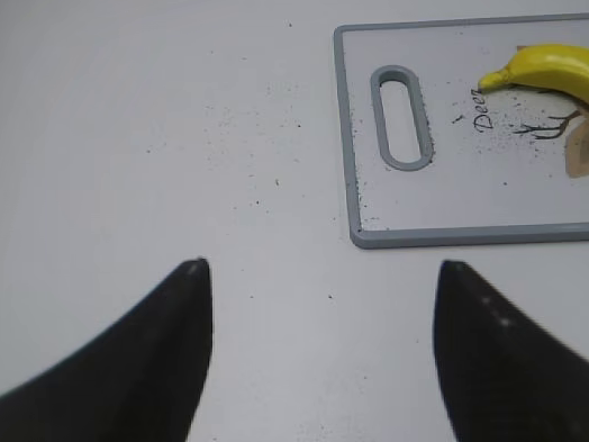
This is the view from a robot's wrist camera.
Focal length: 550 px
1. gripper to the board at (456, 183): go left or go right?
right
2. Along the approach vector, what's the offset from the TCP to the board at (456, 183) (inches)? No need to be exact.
10 in
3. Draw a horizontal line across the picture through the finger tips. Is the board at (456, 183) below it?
no
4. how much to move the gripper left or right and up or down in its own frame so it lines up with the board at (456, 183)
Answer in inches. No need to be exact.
right: 4 in; down: 3 in
